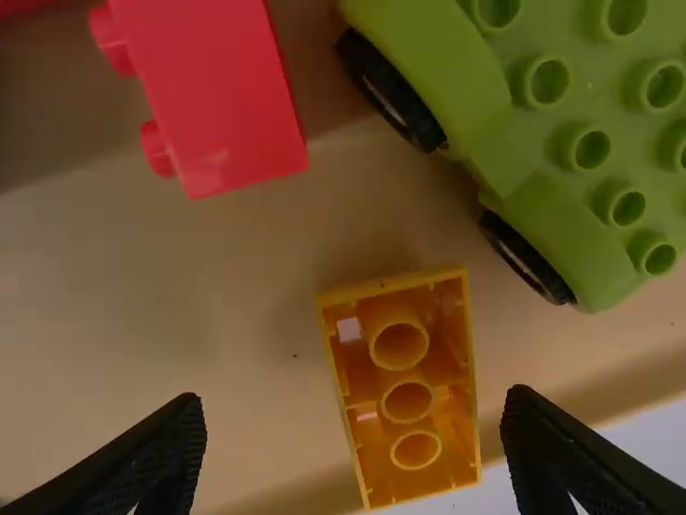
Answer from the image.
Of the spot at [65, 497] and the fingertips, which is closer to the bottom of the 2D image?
the spot at [65, 497]
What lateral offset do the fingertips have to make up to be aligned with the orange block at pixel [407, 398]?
0.5 in to the right
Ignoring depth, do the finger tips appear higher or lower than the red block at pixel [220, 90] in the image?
lower
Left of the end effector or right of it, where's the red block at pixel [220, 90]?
left
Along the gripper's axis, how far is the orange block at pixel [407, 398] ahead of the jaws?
0.3 in
